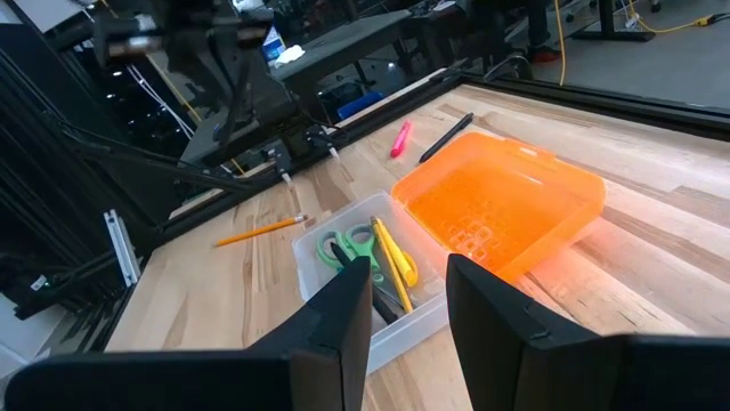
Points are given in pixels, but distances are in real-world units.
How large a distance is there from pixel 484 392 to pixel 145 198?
84.7 cm

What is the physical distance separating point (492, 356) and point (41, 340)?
3.70 m

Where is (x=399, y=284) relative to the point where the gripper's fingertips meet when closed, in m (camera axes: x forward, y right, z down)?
(0.234, 0.015, 0.055)

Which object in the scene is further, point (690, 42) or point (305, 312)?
point (690, 42)

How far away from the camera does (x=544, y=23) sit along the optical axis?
9.868 feet

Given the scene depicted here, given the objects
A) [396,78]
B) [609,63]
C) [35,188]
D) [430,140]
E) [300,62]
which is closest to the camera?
[430,140]

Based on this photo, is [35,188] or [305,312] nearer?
[305,312]

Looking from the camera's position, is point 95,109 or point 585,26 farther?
point 585,26

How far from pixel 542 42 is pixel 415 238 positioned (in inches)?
131.74

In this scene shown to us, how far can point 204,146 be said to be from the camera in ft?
3.54

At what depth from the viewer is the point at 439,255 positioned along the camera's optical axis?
1.160ft

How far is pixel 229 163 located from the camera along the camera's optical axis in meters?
1.06

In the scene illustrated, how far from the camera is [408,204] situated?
0.46 meters

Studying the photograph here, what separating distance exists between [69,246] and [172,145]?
1.26m

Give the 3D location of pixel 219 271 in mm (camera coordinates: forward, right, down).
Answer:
(549, -227, 97)

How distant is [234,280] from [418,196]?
277 mm

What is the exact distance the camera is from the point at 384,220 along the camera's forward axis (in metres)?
0.45

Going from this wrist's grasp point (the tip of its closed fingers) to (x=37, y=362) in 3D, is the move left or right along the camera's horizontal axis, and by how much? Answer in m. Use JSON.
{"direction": "left", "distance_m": 0.042}

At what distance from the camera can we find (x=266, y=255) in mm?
528

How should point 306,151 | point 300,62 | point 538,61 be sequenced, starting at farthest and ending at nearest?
1. point 538,61
2. point 300,62
3. point 306,151

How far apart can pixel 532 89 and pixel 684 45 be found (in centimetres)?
260.6

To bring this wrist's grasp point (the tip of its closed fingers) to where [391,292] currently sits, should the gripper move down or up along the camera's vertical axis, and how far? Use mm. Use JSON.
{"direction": "down", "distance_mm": 63}

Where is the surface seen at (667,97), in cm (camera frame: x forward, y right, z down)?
(194.9, 157.9, -57.7)

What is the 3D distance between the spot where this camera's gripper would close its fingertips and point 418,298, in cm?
23.6

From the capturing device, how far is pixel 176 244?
0.71m

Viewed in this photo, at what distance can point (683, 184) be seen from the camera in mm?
318

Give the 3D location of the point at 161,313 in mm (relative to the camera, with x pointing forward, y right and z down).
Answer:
(517, -297, 152)
